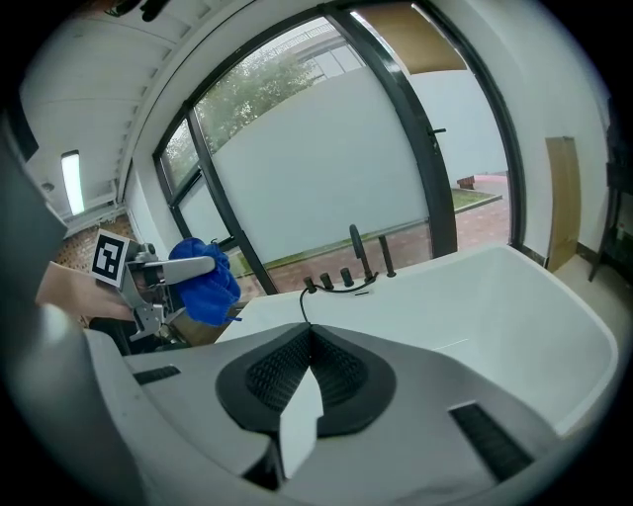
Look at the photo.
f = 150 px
The Euclidean distance from the cloth at (203, 285) to point (305, 212) measures 992 millimetres.
From where the picture was taken, the cloth at (203, 285) is about 189 millimetres away.
The z-distance from the camera to point (250, 227) is 1280 millimetres.
The camera sees point (445, 187) at a depth of 774 millimetres.
A straight line from point (441, 158) to point (250, 227) would be 1573 millimetres long.
Point (347, 198) appears at a camera distance of 1006 millimetres.
The distance from the camera to point (441, 158) is 709 millimetres.
